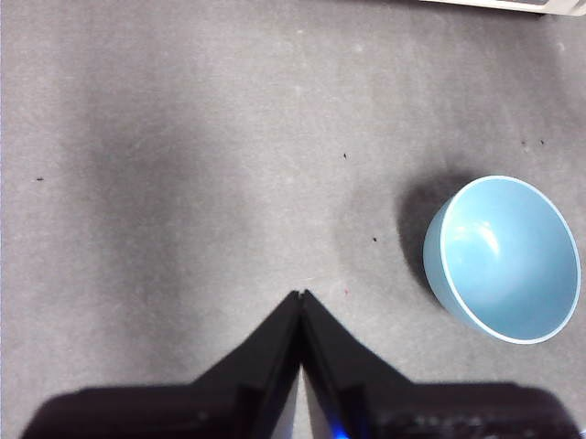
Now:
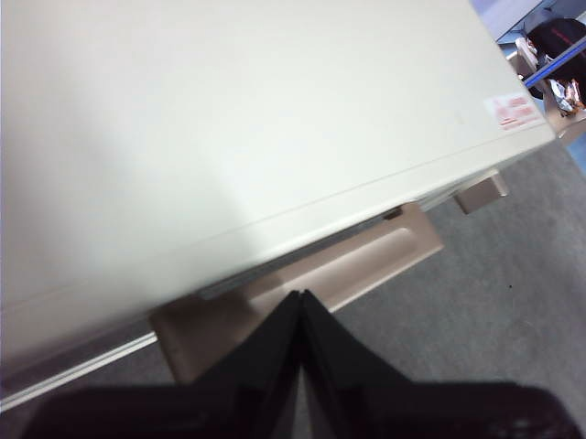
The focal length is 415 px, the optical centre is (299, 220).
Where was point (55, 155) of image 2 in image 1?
out of view
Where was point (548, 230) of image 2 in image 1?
out of view
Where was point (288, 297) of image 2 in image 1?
on the gripper
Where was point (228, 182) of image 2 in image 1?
out of view
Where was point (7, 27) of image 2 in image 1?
out of view
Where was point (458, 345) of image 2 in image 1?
out of view
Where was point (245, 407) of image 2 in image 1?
on the gripper
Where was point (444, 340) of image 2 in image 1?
out of view
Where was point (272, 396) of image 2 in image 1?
on the gripper
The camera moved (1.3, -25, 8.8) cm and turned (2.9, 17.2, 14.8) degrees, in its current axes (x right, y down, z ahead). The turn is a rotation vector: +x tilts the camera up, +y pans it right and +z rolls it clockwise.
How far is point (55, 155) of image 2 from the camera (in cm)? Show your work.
In image 1: out of view, so can't triangulate
Depth by eye ≈ 12.4 cm
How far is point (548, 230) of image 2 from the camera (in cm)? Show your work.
In image 1: out of view, so can't triangulate
Depth by eye ≈ 62.3 cm
